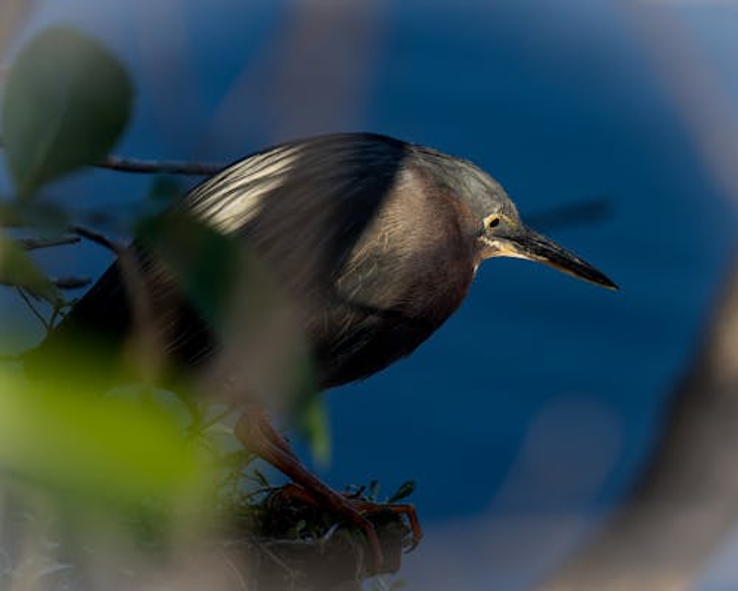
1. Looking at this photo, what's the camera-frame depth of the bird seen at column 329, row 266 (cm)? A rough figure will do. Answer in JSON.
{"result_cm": 80}
